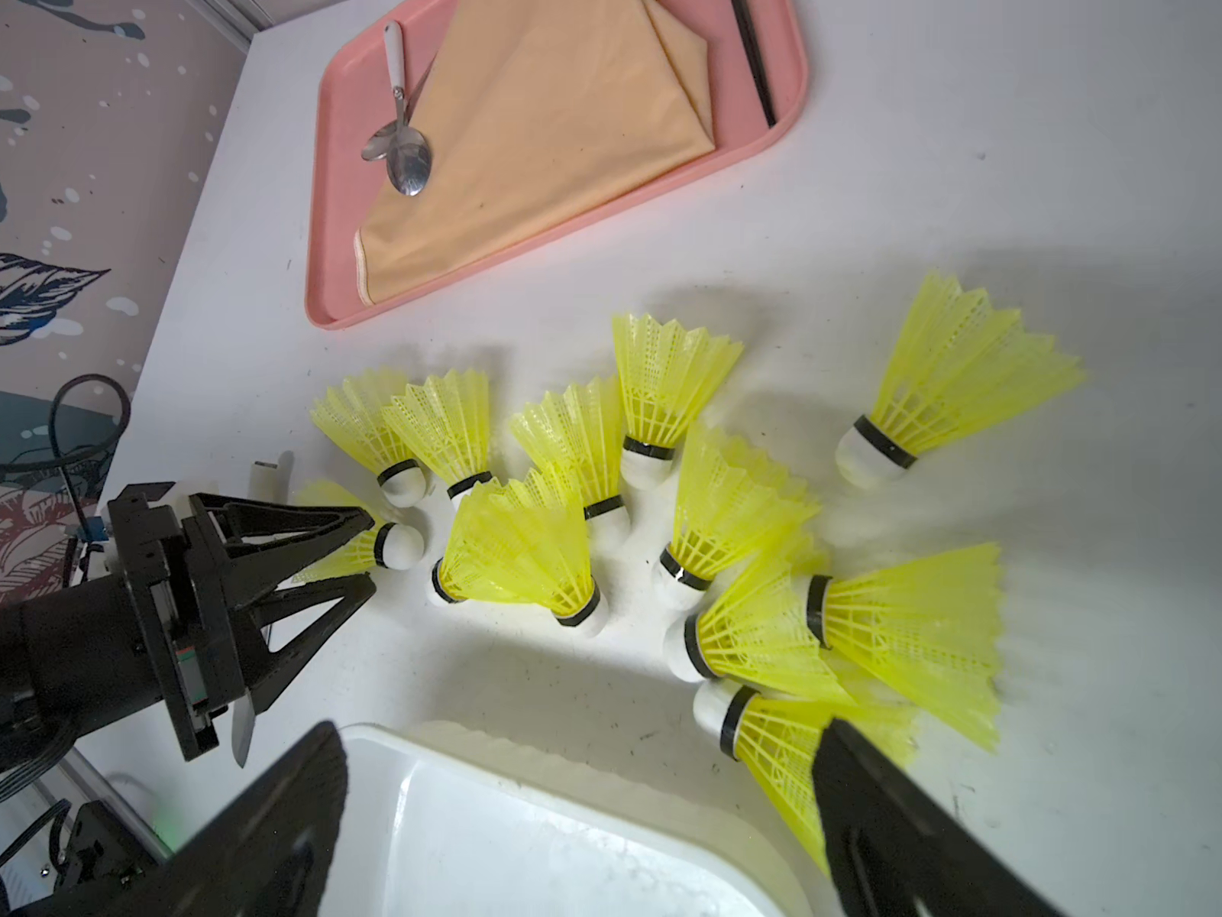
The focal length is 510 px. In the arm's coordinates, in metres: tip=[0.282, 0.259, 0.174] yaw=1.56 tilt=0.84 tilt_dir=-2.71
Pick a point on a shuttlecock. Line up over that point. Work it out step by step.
Shuttlecock: at (973, 371)
Spot straight below the gripper: (715, 673)
Error right in the picture ≈ 0.107 m
Error up in the picture ≈ 0.108 m
Picture right, in the arm's axes = (cos(yaw), sin(yaw)) = (cos(1.56), sin(1.56)) = (0.011, 1.000)
Picture up, in the arm's axes = (-sin(yaw), cos(yaw)) = (-1.000, 0.011)
Move = error right × picture right + error up × picture up = 0.107 × (0.011, 1.000) + 0.108 × (-1.000, 0.011) = (-0.107, 0.108) m
Target = tip + move = (0.282, 0.259) + (-0.107, 0.108) = (0.175, 0.367) m
Length of the move = √((-0.107)² + 0.108²) = 0.152 m
Lined up before moving (within 0.02 m)? 0.152 ≥ 0.02, so no
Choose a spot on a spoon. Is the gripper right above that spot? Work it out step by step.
Spoon: at (408, 160)
Spot straight below the gripper: (715, 673)
Error right in the picture ≈ -0.199 m
Error up in the picture ≈ 0.321 m
Picture right, in the arm's axes = (cos(yaw), sin(yaw)) = (cos(1.56), sin(1.56)) = (0.011, 1.000)
Picture up, in the arm's axes = (-sin(yaw), cos(yaw)) = (-1.000, 0.011)
Move = error right × picture right + error up × picture up = -0.199 × (0.011, 1.000) + 0.321 × (-1.000, 0.011) = (-0.323, -0.195) m
Target = tip + move = (0.282, 0.259) + (-0.323, -0.195) = (-0.041, 0.064) m
Length of the move = √((-0.323)² + (-0.195)²) = 0.377 m
Lined up (within 0.02 m)? 0.377 ≥ 0.02, so no
